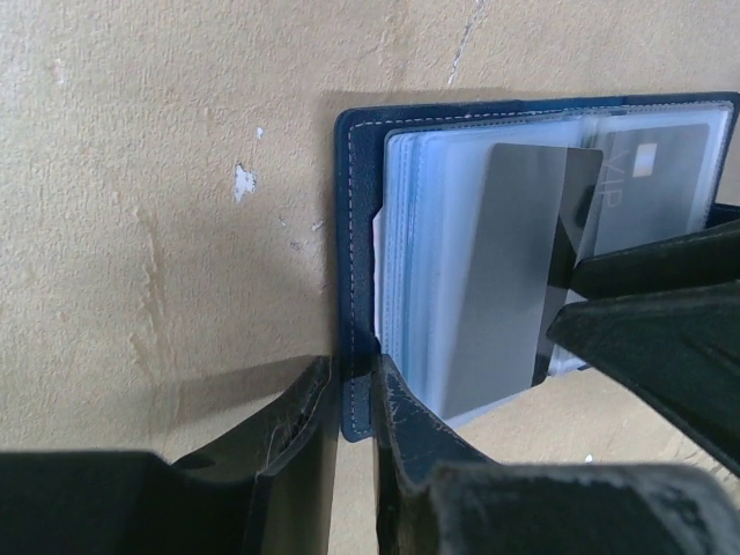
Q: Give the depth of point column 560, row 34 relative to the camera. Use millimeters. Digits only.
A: 144
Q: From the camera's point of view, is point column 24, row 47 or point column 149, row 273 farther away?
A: point column 149, row 273
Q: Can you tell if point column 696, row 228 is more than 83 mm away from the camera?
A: yes
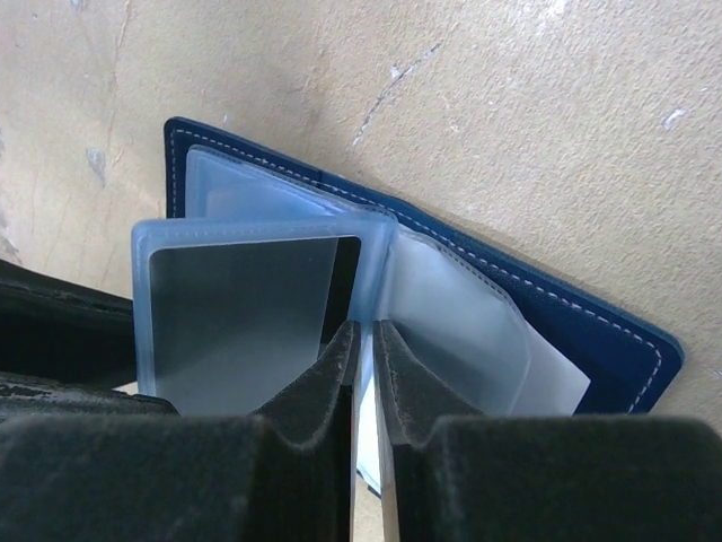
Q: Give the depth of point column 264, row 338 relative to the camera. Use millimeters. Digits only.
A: 137
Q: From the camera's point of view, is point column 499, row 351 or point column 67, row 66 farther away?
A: point column 67, row 66
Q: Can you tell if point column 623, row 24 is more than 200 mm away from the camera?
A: no
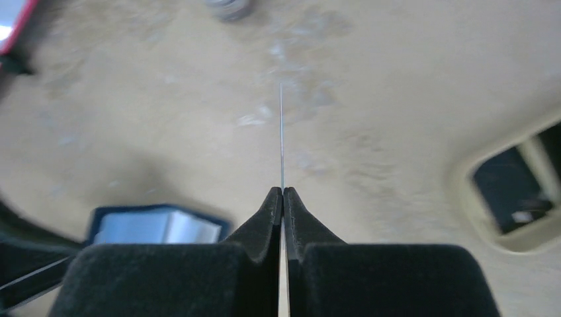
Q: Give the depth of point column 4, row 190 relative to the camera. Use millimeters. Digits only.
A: 384
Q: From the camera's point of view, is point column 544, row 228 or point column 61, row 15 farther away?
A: point column 61, row 15
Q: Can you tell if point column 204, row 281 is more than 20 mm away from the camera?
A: yes
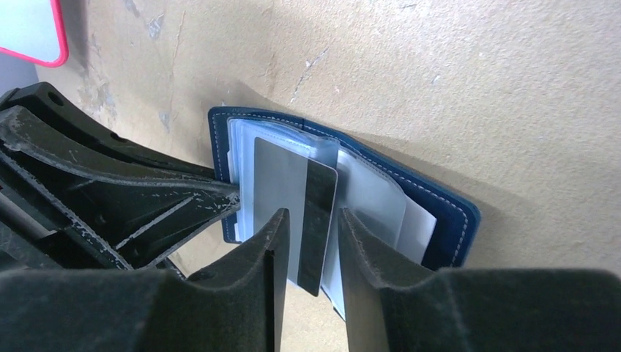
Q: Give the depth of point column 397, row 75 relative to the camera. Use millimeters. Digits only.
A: 130
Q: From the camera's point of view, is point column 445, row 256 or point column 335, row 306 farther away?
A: point column 335, row 306
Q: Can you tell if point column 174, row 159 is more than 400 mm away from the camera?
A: no
